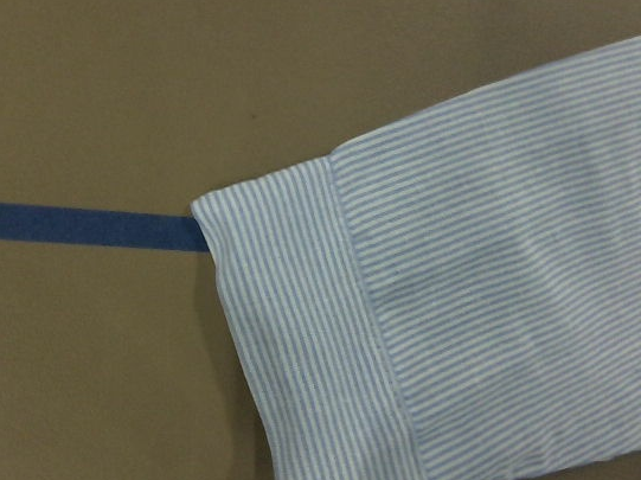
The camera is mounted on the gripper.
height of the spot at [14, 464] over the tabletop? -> 0 inches
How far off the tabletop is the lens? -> 6 inches
